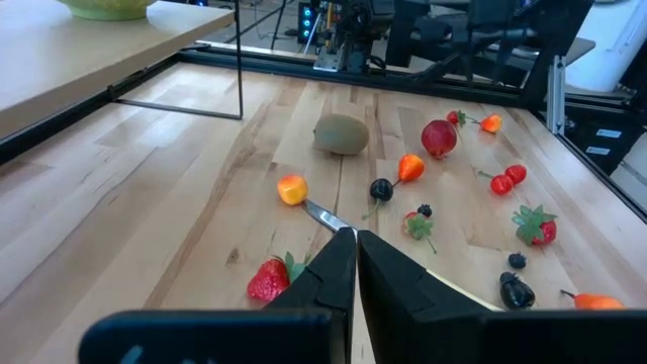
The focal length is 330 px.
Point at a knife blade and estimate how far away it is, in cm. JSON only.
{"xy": [325, 216], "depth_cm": 32.8}
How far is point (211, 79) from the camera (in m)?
0.614
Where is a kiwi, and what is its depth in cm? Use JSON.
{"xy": [340, 130], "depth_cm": 41.6}
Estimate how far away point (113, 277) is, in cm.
25.0
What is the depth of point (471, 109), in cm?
63.0
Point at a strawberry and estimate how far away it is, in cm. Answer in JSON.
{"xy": [538, 226], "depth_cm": 32.2}
